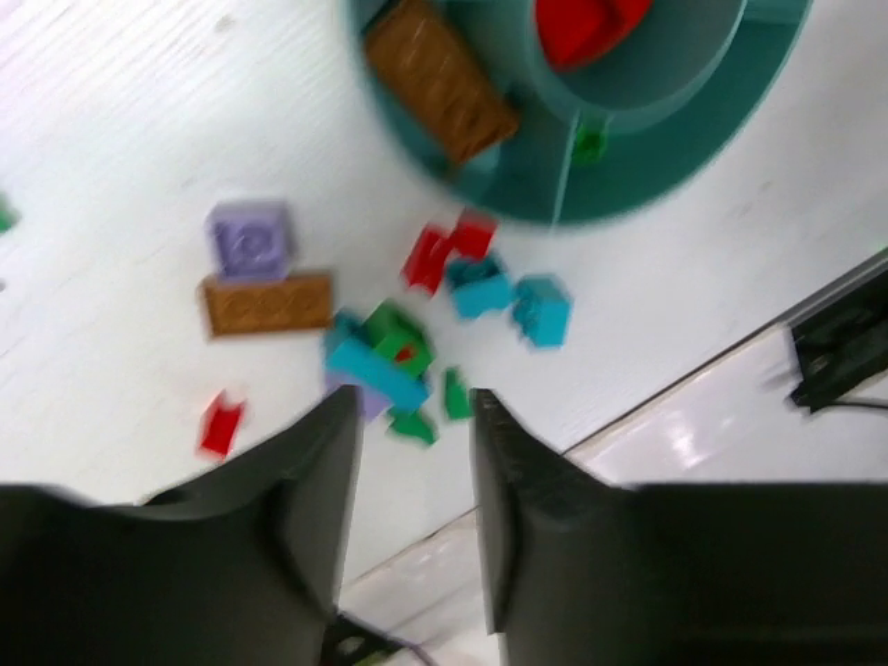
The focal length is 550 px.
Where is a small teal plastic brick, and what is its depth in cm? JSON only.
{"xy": [479, 285], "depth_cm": 27.9}
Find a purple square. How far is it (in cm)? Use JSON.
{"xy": [251, 229], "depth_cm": 25.2}
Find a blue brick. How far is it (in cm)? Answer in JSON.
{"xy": [350, 354], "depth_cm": 28.5}
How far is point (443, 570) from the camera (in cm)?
45.9
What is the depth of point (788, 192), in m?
0.326
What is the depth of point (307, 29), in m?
0.228
